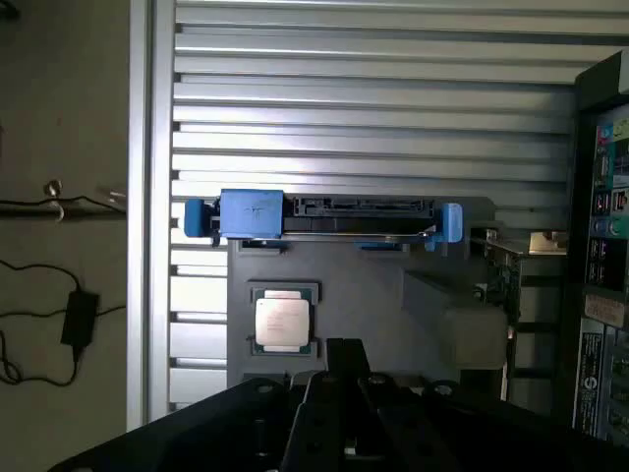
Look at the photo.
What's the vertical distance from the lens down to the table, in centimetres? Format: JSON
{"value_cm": 32.5}

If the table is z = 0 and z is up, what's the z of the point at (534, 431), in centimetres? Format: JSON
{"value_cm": 24.3}

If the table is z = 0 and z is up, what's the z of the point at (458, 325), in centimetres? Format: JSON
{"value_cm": 14.8}

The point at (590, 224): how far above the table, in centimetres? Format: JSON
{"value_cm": 2.6}

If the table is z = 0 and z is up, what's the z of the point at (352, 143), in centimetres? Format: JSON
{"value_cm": 0.0}

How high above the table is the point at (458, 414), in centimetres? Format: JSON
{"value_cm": 23.2}

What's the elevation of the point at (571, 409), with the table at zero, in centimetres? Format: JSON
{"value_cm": 1.7}

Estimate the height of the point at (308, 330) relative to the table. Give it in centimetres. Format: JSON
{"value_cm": 2.2}

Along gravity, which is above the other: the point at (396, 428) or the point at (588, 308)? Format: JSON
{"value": "point at (396, 428)"}

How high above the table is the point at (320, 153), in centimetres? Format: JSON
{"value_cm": 0.0}

